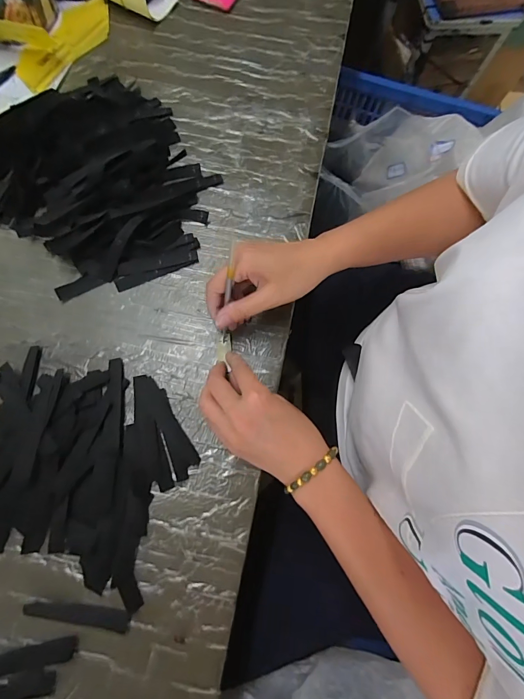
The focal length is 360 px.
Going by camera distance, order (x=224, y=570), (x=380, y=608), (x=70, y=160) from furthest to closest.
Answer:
(x=70, y=160) > (x=224, y=570) > (x=380, y=608)

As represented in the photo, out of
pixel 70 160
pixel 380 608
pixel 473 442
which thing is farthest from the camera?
pixel 70 160

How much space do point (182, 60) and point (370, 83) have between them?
0.435m

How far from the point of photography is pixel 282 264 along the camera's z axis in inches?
12.92

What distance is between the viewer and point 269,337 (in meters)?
0.394

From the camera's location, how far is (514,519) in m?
0.170

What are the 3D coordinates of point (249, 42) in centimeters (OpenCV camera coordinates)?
(-2.0, -44.7, 49.1)

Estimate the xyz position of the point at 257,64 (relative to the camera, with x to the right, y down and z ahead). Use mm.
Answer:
(-7, -404, 481)

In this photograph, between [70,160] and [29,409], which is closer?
[29,409]

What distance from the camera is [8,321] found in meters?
0.380

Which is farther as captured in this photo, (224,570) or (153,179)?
(153,179)

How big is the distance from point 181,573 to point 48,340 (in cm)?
26.8

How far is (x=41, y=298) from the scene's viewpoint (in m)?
0.391

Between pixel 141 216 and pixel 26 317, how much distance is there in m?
0.170

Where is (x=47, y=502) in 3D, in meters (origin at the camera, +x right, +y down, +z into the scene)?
(-0.198, 0.138, 0.330)

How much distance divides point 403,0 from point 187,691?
1618mm

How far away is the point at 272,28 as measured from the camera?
0.500 metres

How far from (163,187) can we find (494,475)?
41.4 centimetres

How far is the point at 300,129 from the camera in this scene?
46.2 cm

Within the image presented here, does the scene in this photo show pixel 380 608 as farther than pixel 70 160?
No

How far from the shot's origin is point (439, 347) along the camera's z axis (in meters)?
0.235

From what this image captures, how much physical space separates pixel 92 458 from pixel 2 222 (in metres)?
0.302

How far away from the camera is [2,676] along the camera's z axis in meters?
0.308
